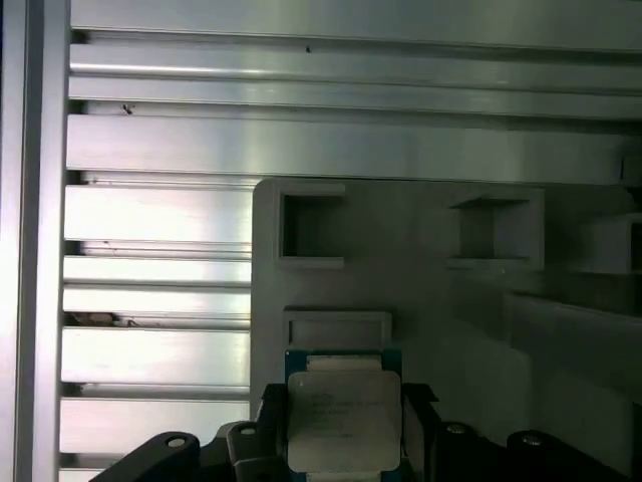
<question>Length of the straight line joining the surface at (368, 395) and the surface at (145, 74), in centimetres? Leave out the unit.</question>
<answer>20.3</answer>
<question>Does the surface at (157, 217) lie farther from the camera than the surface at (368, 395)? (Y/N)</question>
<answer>Y.</answer>
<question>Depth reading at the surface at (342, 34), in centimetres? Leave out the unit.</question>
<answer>22.0</answer>
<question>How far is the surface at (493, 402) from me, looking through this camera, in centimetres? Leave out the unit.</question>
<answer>21.8</answer>
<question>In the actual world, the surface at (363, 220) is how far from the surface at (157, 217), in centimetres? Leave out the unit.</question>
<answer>11.3</answer>
